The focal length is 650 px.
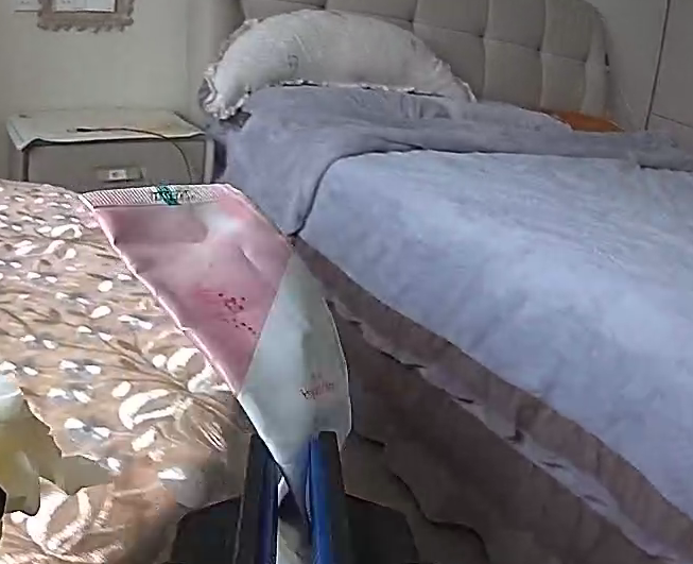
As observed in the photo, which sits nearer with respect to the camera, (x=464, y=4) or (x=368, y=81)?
(x=368, y=81)

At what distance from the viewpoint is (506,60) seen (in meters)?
2.313

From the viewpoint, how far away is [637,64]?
9.802 feet

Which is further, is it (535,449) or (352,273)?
(352,273)

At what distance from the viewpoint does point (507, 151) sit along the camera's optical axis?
154.8 centimetres

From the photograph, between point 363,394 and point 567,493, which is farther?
point 363,394

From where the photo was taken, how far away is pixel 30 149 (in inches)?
51.29

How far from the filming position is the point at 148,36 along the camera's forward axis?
1.689 metres

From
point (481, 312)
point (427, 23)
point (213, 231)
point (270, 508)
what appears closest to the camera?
point (270, 508)

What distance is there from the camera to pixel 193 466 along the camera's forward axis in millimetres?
297

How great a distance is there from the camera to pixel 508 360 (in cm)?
87.3

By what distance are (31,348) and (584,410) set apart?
2.112 ft

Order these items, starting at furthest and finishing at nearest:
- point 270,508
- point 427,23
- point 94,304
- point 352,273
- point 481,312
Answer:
point 427,23 > point 352,273 > point 481,312 > point 94,304 > point 270,508

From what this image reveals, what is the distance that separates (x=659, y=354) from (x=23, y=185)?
75.7cm

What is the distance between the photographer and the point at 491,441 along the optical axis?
918 millimetres

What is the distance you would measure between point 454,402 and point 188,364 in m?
0.660

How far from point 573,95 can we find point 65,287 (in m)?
2.533

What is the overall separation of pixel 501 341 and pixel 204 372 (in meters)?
0.586

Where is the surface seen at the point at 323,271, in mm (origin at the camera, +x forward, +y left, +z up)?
(1231, 44, 20)

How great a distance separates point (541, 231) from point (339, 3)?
4.022ft

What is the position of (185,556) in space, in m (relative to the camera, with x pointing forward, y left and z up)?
(0.089, 0.023, -0.041)

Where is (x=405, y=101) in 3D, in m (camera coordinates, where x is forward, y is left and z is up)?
(1.668, -0.160, 0.472)

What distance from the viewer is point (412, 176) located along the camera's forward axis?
3.779 ft
